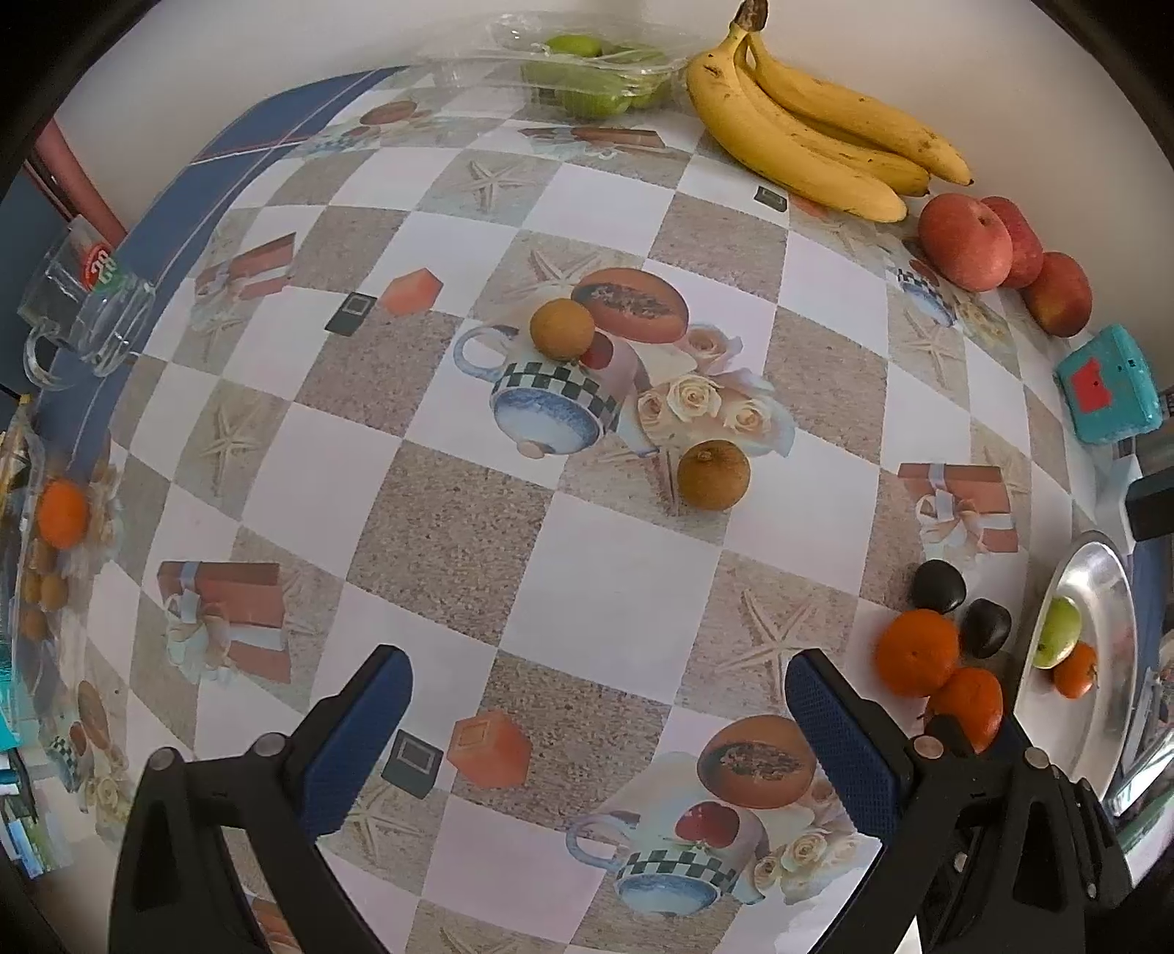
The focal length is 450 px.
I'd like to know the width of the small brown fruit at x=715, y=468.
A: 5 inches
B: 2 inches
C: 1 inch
C
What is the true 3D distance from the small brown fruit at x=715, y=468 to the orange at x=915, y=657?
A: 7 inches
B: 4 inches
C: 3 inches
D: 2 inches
B
